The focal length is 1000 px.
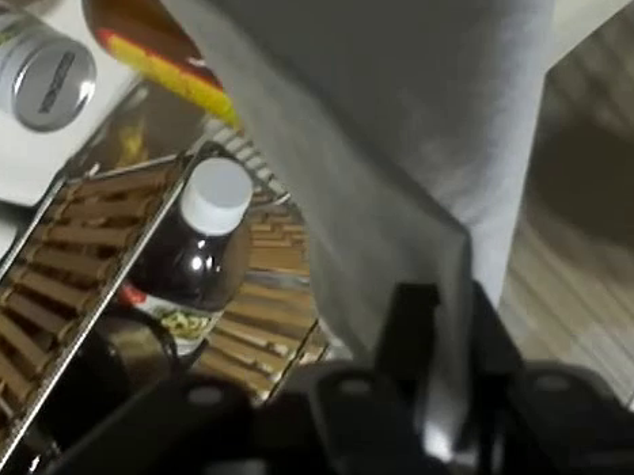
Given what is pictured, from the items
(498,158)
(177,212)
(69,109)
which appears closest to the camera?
(498,158)

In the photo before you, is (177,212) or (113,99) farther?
(113,99)

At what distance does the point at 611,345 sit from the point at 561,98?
0.805 ft

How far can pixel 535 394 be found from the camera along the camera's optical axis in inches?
5.07

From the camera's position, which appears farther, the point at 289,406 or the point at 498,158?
the point at 498,158

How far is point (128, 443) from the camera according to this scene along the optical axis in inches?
4.42

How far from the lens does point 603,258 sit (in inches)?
38.36

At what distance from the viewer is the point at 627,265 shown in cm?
96.4

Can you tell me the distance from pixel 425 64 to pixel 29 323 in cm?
39.4

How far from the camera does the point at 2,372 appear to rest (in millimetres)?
493

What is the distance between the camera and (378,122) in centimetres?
14.7

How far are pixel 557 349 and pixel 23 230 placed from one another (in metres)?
0.61

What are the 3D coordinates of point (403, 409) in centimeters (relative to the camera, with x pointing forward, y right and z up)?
(12.2, 1.0, -2.1)

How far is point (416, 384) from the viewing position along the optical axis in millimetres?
131

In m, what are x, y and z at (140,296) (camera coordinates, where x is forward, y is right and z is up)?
(0.507, -0.091, -0.030)

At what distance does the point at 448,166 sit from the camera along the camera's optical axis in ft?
0.49

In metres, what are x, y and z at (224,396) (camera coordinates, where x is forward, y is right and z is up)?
(0.123, -0.012, -0.020)

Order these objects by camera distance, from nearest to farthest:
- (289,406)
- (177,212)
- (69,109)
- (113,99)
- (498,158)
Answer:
(289,406) < (498,158) < (69,109) < (177,212) < (113,99)

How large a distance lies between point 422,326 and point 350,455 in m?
0.04

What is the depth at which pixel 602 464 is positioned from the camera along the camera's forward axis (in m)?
0.11

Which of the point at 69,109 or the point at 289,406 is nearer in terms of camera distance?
the point at 289,406

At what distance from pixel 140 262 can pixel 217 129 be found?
77 mm

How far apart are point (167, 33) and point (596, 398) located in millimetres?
387
